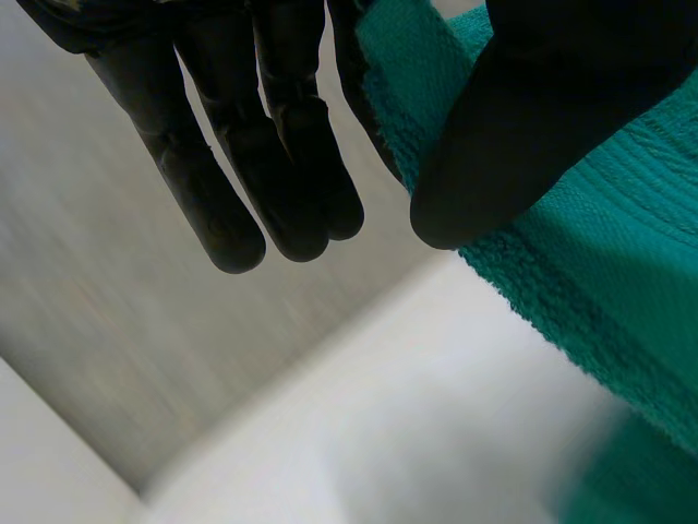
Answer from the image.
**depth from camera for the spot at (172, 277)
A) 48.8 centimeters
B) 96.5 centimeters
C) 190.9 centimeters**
A

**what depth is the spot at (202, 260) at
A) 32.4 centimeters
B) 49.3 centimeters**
B

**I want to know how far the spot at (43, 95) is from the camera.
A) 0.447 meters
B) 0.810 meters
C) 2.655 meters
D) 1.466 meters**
A

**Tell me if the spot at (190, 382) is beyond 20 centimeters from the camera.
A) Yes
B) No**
A

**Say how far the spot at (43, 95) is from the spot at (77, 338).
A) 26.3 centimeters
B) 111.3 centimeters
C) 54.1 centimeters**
A

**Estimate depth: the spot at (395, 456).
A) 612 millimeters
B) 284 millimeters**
B

